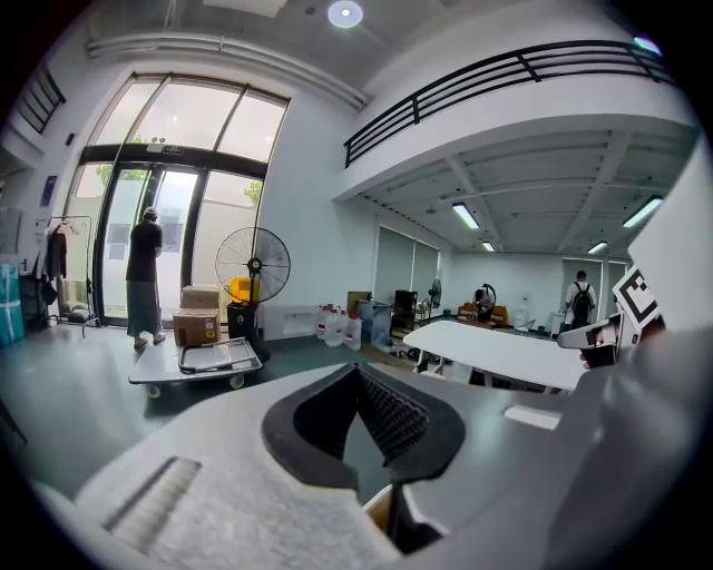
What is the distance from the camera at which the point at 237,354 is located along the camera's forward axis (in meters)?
1.328

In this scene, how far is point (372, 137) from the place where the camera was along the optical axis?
2.312m

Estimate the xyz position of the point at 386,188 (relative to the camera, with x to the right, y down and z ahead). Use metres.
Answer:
(0.557, -1.740, 2.860)

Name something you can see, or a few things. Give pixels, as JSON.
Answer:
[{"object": "bin", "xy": [379, 516]}]

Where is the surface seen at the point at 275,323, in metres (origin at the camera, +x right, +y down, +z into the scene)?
(-1.188, 0.611, 2.324)

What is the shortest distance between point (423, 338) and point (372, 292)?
2.973m

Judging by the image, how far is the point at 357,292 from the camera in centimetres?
344.8

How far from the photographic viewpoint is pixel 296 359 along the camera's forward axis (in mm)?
1853

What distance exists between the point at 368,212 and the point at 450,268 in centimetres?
505.1

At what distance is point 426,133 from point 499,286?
6.096 meters

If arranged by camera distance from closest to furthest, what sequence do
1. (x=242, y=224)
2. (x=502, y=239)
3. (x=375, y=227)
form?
(x=242, y=224) → (x=375, y=227) → (x=502, y=239)

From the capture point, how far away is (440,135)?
1.266 m

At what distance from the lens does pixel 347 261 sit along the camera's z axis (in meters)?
3.232

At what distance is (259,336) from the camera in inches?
88.22

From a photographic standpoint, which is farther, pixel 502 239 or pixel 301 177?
pixel 502 239

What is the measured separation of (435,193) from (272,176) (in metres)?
2.770

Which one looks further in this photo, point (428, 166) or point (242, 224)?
point (242, 224)

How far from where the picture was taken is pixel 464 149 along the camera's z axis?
48.78 inches
